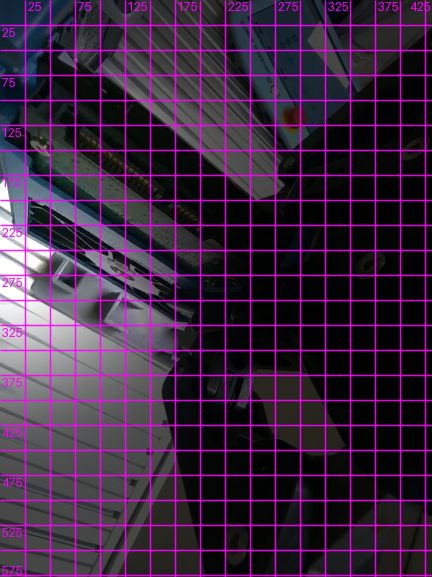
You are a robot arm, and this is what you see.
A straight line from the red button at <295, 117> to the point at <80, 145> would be 502 mm long.
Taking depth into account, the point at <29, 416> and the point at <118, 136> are 396 mm apart.
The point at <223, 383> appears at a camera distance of 107 mm.
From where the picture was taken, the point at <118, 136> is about 94 mm away.
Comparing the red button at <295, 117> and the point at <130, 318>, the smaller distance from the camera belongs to the point at <130, 318>.
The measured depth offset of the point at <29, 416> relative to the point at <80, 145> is 302 mm.
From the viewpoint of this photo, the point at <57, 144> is 94 mm away.
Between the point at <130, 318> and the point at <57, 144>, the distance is 356 mm.
